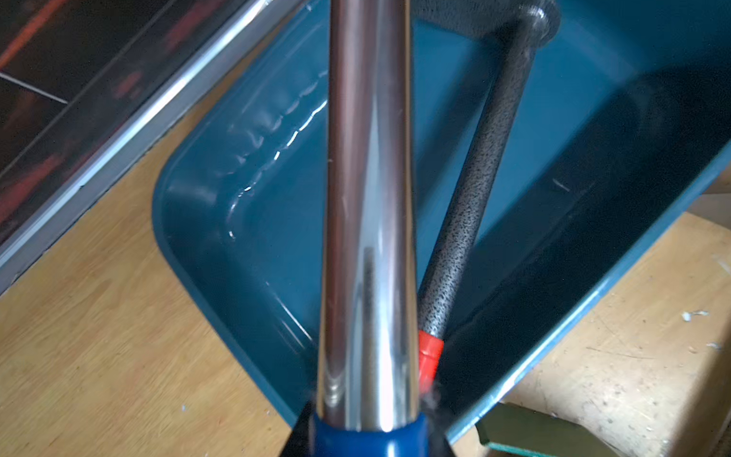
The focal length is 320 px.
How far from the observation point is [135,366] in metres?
0.287

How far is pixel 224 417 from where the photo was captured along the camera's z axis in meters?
0.272

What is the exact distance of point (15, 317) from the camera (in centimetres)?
30.8

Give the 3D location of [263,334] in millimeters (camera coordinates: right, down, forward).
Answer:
(-73, 71, 229)

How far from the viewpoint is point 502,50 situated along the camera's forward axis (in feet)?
0.874

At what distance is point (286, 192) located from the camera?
276 mm

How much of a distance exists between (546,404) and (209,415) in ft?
0.898

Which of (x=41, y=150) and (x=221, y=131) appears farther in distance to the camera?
(x=41, y=150)

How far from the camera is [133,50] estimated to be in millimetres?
274

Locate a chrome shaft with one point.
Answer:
(367, 189)

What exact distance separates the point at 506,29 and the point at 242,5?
249 mm

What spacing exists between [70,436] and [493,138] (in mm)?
434

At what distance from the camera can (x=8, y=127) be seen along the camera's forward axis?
0.823 feet

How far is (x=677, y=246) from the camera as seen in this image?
0.802ft

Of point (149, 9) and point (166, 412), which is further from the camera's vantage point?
point (166, 412)

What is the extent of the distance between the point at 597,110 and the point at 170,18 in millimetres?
361

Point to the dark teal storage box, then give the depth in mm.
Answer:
[636, 89], 253 mm

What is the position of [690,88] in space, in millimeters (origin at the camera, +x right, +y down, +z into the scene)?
(220, -89, 225)
